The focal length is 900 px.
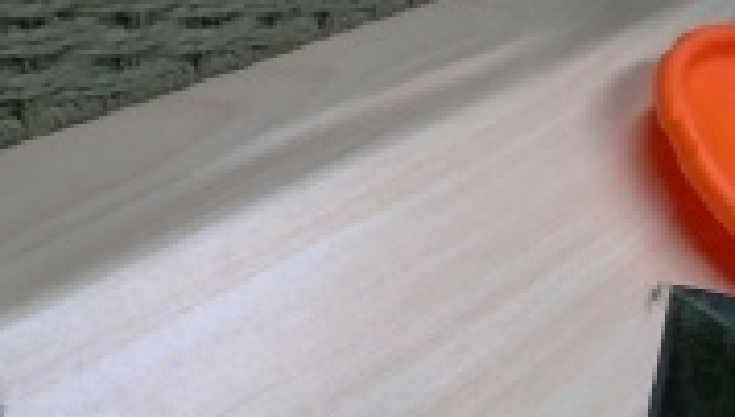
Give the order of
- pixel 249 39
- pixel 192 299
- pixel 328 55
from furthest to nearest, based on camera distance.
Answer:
pixel 328 55 → pixel 249 39 → pixel 192 299

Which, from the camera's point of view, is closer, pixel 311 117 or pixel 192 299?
pixel 192 299

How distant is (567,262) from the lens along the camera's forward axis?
260 millimetres

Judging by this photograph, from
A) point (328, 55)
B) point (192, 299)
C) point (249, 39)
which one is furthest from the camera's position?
point (328, 55)

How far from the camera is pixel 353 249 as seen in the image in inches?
9.09

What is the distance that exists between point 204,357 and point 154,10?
86 millimetres

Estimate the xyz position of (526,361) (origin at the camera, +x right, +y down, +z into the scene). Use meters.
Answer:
(0.039, 0.038, 0.228)

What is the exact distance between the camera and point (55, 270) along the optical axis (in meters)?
0.19

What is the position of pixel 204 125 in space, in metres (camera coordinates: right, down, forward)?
(-0.044, -0.022, 0.241)

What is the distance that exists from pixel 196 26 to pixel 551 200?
4.58 inches

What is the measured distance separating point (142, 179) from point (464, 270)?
0.09 metres

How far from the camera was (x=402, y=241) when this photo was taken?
0.24 m

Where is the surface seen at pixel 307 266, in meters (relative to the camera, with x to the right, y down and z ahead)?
(-0.015, 0.014, 0.220)

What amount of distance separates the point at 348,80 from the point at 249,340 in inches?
4.19

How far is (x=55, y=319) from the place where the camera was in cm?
18.2

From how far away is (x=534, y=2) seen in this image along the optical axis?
1.172 ft

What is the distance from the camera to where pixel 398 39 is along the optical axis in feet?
1.00

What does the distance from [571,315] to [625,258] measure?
3.5cm

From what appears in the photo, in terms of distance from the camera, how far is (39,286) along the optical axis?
0.19m

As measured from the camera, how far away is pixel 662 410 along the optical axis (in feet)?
0.33

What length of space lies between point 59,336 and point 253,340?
0.04 m
